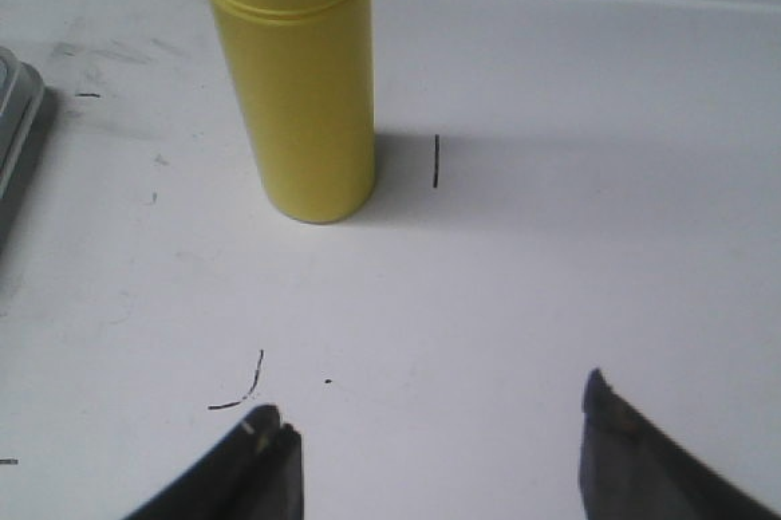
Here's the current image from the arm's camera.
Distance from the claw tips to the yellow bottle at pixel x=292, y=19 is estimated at 17.5 centimeters.
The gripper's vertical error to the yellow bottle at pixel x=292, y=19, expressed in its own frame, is 7.1 centimeters up.
